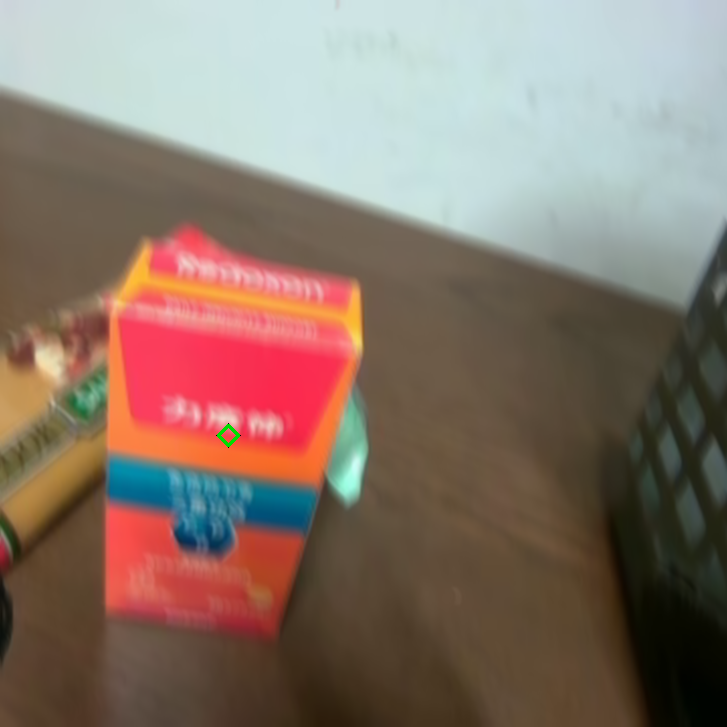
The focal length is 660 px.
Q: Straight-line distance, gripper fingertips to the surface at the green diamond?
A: ~0.105 m
